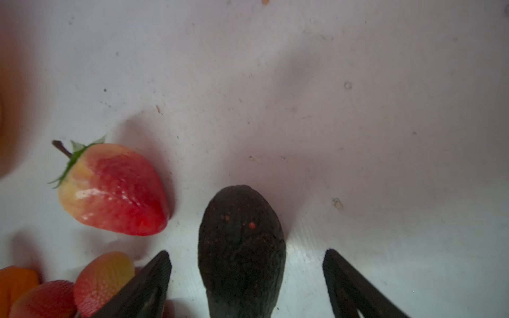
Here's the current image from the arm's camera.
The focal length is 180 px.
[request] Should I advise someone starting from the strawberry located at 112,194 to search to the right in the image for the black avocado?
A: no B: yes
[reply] B
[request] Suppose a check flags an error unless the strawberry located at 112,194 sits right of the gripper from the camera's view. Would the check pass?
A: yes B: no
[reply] B
